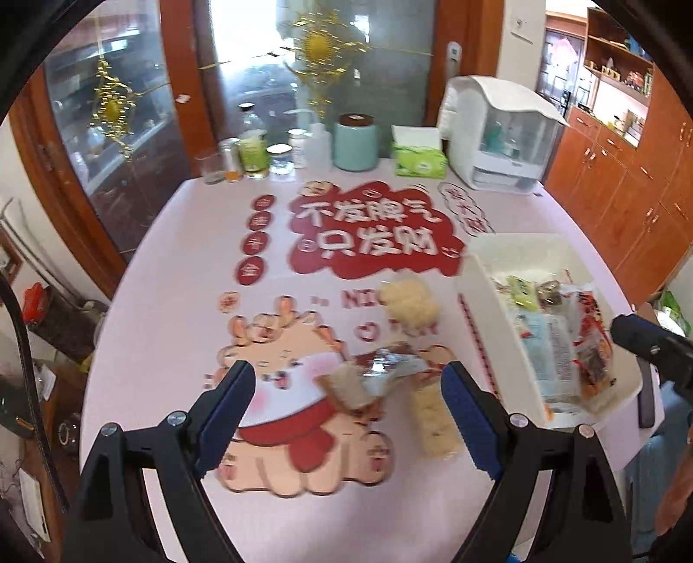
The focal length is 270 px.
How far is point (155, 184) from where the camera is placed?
4.529 ft

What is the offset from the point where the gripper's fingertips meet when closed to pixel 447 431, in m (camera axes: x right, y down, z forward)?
(0.110, 0.114, 0.114)

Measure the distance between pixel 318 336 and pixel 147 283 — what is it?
357 mm

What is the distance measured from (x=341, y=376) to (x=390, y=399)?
6.5cm

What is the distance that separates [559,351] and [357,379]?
287 mm

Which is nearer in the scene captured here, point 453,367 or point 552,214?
point 453,367

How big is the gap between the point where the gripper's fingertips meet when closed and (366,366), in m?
0.17

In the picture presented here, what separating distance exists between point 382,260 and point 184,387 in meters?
0.36

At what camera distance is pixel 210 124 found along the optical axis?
0.54 m

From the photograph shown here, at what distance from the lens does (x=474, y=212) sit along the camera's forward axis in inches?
20.72

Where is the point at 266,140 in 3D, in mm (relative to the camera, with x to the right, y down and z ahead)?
(-194, -378, 558)

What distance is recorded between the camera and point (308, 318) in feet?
1.20

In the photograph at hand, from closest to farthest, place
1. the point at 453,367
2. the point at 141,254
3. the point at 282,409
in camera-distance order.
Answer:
the point at 453,367
the point at 282,409
the point at 141,254

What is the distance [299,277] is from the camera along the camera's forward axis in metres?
0.41

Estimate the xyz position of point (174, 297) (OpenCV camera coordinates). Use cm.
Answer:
(-29.0, 0.6, 38.7)

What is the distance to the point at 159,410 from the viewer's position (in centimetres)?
27.3

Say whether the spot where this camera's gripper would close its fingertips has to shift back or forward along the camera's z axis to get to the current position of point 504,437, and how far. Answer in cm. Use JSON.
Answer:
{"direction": "back", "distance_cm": 6.9}

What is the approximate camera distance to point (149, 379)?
0.977 ft

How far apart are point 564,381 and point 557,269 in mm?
243

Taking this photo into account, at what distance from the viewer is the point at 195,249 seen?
17.95 inches

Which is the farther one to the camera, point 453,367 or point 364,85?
point 364,85

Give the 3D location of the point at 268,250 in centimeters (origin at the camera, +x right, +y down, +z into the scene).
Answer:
(-13.3, -7.6, 44.7)

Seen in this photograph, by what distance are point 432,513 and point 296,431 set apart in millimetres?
187

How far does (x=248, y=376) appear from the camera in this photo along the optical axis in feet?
0.34

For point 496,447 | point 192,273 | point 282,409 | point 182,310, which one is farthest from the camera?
point 192,273

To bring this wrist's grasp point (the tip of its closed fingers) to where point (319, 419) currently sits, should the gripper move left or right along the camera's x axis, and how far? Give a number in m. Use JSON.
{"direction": "left", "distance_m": 0.029}
